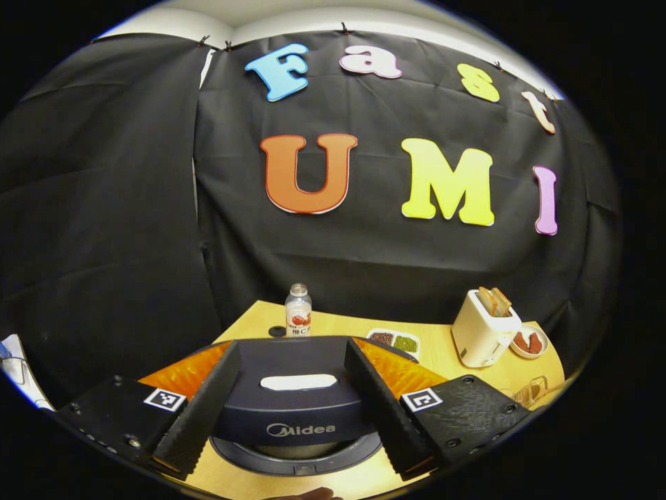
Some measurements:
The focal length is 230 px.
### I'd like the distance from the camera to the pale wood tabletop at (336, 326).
roughly 62.7 cm

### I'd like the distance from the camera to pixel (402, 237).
roughly 68.3 cm

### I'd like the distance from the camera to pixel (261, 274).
roughly 76.9 cm

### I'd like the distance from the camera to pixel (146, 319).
roughly 51.9 cm

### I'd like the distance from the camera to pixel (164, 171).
roughly 51.5 cm

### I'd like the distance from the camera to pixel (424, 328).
roughly 61.6 cm

